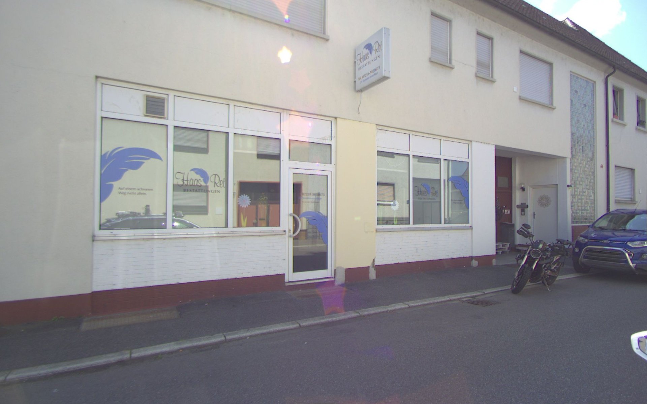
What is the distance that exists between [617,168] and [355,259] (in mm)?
13785

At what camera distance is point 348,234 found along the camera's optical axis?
695cm

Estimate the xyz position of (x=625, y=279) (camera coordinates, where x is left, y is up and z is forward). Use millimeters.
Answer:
(-7008, -1680, 7764)

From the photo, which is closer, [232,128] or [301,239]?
[232,128]

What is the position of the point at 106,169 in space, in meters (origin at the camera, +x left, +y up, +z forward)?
(3.25, 0.50, 4.91)

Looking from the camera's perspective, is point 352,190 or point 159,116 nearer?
point 159,116

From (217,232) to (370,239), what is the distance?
3260 millimetres

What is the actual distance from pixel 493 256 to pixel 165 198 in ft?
32.2

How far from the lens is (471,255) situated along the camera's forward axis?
8.95 meters

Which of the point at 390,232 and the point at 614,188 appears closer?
the point at 390,232

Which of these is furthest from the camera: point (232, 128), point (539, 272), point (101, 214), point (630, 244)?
point (630, 244)

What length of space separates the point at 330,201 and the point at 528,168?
31.3ft

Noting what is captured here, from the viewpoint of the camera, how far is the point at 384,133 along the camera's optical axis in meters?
7.57

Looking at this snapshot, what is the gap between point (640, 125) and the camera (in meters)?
15.0

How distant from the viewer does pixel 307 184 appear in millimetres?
12364

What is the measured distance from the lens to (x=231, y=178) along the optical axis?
5868 mm

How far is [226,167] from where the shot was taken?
5.77 meters

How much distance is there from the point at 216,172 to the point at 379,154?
370 centimetres

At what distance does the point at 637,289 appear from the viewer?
6595mm

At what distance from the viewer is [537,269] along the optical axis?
6610mm

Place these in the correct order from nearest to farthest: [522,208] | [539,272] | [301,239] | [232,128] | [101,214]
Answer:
[101,214] → [232,128] → [539,272] → [301,239] → [522,208]

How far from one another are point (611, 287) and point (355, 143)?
614cm

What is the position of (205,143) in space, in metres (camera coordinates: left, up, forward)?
(2.05, 1.00, 5.64)
